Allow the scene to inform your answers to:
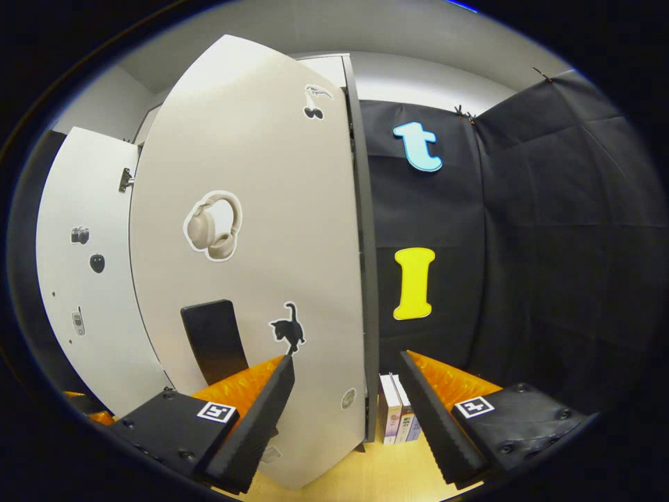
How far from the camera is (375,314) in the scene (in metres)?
0.290

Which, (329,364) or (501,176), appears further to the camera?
(501,176)

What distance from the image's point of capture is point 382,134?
0.782 meters

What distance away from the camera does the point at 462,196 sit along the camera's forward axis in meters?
0.781

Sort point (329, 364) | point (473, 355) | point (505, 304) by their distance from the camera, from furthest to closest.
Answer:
point (473, 355), point (505, 304), point (329, 364)

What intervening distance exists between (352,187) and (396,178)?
575 mm

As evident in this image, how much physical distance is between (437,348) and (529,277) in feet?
1.633

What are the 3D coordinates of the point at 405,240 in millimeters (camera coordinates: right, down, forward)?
(253, -42, 766)

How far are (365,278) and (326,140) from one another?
207mm

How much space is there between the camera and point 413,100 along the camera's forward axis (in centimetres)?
83.1

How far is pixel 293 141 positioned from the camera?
0.684 ft

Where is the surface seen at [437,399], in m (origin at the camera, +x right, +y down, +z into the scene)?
(0.046, 0.076, 0.070)

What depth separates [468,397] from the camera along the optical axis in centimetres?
6.5

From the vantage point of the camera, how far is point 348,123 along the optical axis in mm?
281

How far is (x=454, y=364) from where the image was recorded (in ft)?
2.563

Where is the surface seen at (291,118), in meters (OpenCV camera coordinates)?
(-0.049, -0.169, 0.204)

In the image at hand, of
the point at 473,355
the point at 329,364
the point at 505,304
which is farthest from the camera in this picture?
the point at 473,355

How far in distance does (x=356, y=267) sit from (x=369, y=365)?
0.172 m

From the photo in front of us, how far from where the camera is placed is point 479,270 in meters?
0.781

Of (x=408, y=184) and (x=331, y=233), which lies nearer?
(x=331, y=233)

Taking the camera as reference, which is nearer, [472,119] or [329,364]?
[329,364]

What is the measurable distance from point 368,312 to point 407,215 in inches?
22.94

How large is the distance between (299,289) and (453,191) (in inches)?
32.71
